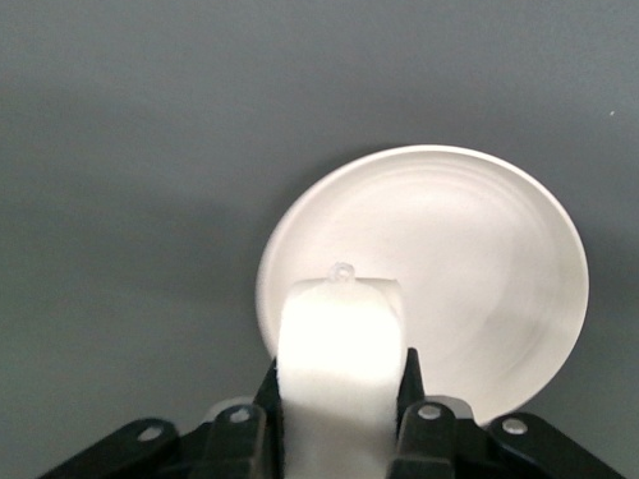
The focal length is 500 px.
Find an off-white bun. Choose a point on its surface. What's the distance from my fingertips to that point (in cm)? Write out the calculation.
Where the fingertips would meet: at (348, 398), depth ≈ 16.4 cm
Off-white bun: at (340, 348), depth ≈ 13.2 cm
Ahead = object depth - fingertip depth = 13.2 - 16.4 = -3.2 cm
Right of the fingertips ≈ 0.0 cm
Down from the fingertips ≈ -2.6 cm
Straight-line distance = √(ahead² + right² + down²) = √((-3.2)² + 0.0² + (-2.6)²) = 4.1 cm
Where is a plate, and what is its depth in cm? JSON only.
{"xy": [479, 262], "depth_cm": 31.5}
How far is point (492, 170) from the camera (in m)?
0.291
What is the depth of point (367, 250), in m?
0.309
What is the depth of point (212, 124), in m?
0.286
